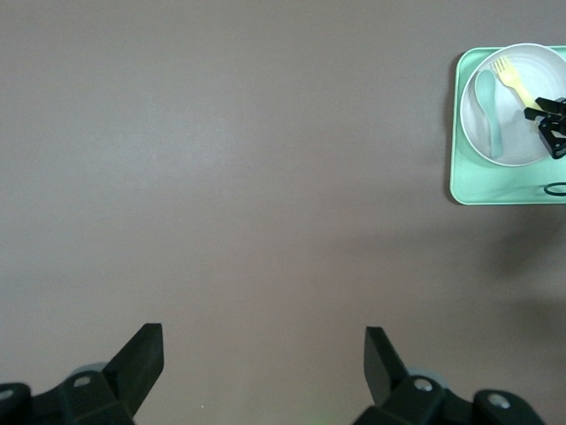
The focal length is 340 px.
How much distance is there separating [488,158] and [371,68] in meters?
0.26

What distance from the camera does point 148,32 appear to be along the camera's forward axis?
0.58 meters

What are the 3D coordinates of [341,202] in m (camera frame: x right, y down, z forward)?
(0.101, -0.025, 0.618)

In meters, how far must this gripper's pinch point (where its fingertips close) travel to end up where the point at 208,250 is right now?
0.48

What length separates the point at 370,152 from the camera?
60.6cm

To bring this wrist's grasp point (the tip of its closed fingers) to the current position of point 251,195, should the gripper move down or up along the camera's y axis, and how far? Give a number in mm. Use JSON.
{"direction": "up", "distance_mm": 100}

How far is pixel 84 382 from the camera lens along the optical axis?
104mm

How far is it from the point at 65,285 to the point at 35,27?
0.46m

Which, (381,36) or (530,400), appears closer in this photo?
(381,36)

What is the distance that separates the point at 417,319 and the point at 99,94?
0.71 metres

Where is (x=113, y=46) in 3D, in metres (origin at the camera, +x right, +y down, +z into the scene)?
(-0.295, -0.291, 0.583)

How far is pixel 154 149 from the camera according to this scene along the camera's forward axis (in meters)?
0.61

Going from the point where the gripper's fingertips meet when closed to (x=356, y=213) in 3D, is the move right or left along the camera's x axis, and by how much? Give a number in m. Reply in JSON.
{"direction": "right", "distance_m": 0.139}

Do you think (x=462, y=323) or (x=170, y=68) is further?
(x=462, y=323)

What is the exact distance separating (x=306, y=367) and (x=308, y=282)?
17.0 cm

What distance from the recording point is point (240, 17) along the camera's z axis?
22.66 inches

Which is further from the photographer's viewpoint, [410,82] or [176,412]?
[176,412]

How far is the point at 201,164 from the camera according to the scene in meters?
0.61

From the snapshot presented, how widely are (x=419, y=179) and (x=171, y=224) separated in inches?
17.97

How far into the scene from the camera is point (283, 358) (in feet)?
2.17

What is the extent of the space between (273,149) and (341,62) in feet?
0.62

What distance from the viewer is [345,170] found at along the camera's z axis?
2.003 ft

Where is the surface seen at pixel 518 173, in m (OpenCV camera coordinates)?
(0.416, -0.077, 0.607)

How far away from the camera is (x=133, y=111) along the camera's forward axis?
1.961 ft

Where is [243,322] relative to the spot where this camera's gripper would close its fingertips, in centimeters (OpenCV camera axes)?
(-7.0, 14.0, 48.6)
